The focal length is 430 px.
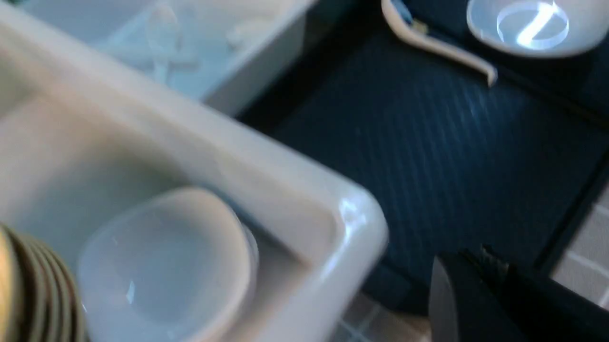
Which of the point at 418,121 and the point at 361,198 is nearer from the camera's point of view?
the point at 361,198

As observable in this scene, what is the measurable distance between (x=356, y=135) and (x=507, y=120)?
0.460 ft

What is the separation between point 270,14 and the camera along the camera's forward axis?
19.02 inches

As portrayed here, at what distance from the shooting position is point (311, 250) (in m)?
0.303

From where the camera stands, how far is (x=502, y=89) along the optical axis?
424 mm

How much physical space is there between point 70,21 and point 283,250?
401 millimetres

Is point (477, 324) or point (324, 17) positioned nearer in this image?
point (477, 324)

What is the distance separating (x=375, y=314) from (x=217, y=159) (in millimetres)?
173

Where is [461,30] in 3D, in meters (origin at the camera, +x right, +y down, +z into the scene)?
(0.170, -0.161, 0.475)

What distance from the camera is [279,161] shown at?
24.3cm

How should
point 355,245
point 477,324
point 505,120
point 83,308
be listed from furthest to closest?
point 505,120 > point 83,308 > point 355,245 > point 477,324

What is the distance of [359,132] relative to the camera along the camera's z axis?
1.397 feet

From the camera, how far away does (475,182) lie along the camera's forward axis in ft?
1.225

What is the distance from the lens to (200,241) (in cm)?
34.0

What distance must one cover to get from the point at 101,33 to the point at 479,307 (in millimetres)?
593

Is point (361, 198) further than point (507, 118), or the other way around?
point (507, 118)

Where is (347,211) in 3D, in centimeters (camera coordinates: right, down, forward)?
(2.1, 1.8, 21.8)

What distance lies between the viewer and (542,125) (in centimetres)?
39.6

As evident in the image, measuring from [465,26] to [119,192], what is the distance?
1.333 feet

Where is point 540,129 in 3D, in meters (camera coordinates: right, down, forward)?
(0.213, -0.042, 0.394)

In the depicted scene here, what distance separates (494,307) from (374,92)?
380 millimetres

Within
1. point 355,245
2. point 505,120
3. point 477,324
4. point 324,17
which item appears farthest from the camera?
point 324,17

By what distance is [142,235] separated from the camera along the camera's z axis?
33.7cm
